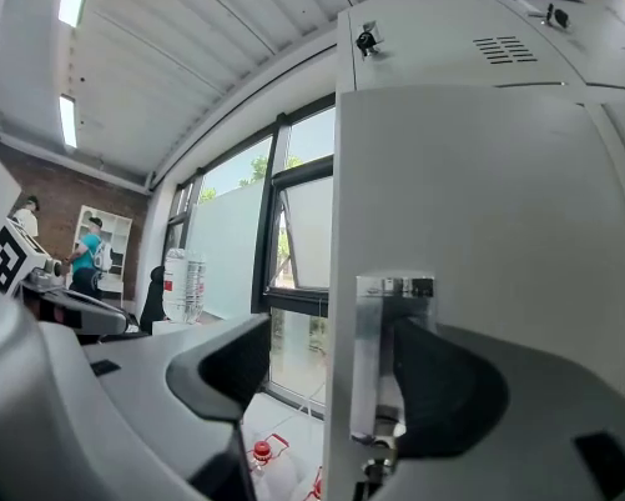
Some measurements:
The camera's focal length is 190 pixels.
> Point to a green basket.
The camera can't see the green basket from here.
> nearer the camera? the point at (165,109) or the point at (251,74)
The point at (251,74).
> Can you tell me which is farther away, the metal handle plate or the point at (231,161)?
The point at (231,161).
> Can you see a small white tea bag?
No.
